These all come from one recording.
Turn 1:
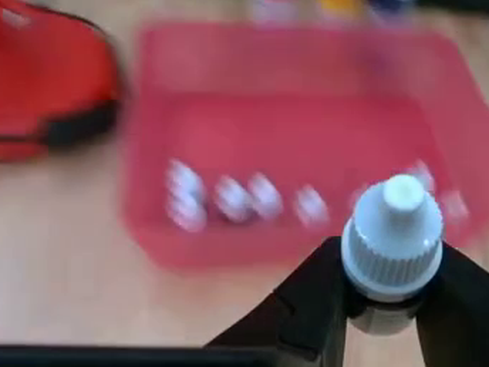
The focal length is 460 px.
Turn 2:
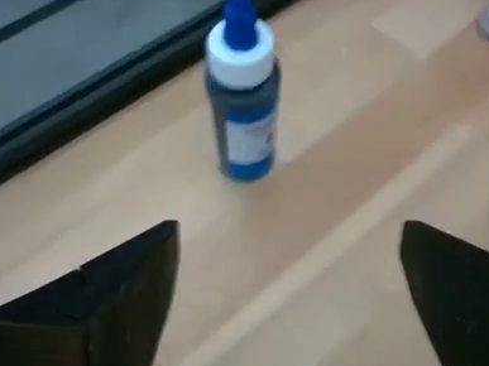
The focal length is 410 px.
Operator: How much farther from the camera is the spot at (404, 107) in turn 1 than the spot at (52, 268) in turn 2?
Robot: 19.3cm
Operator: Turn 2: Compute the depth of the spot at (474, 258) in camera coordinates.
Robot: 8.1cm
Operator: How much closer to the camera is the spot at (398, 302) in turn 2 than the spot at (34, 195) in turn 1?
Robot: 13.5cm
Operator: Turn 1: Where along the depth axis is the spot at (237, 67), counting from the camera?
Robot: 39.2cm
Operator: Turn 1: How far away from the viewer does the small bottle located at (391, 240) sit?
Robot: 7.2cm
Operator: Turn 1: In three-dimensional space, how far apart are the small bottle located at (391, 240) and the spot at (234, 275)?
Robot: 24.7cm
